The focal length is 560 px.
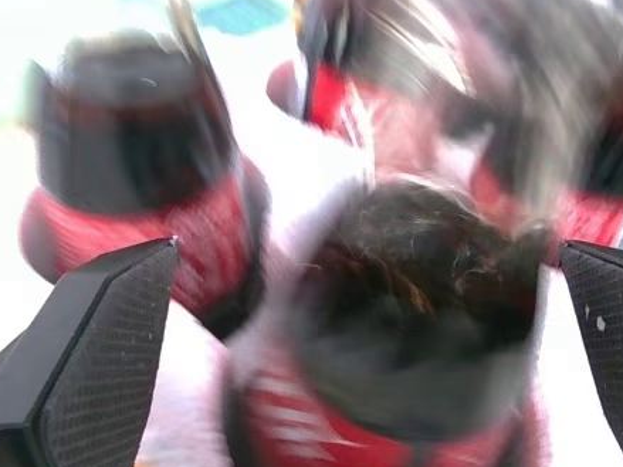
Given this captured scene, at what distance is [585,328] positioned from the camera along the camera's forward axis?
0.095m

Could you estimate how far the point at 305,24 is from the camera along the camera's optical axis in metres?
0.177

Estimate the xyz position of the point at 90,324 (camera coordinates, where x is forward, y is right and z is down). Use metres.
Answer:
(0.068, -0.027, 0.011)

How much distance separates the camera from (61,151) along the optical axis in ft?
0.407

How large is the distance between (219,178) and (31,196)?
45 millimetres

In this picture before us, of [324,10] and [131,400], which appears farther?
[324,10]

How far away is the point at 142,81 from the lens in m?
0.120

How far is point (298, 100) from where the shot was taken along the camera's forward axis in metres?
0.188

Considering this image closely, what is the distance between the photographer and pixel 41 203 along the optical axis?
0.434ft

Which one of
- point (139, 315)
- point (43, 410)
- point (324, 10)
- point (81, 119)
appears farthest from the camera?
point (324, 10)

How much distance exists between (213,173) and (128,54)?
0.107 ft

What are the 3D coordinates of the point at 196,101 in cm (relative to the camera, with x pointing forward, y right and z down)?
(12.7, -2.6, -3.0)

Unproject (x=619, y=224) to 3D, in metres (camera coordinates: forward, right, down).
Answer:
(0.144, 0.080, -0.002)

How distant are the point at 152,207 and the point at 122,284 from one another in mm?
51

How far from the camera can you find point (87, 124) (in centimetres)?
12.0

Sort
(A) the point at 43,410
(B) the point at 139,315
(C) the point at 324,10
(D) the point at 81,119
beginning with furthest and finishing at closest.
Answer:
(C) the point at 324,10, (D) the point at 81,119, (B) the point at 139,315, (A) the point at 43,410

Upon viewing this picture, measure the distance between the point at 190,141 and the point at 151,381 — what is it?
0.058 metres

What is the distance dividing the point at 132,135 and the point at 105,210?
19 millimetres

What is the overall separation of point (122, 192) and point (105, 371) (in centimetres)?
6.2

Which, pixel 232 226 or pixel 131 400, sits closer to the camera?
pixel 131 400

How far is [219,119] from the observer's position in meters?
0.133

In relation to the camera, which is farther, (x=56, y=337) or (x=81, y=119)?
(x=81, y=119)

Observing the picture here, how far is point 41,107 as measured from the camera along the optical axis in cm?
12.4
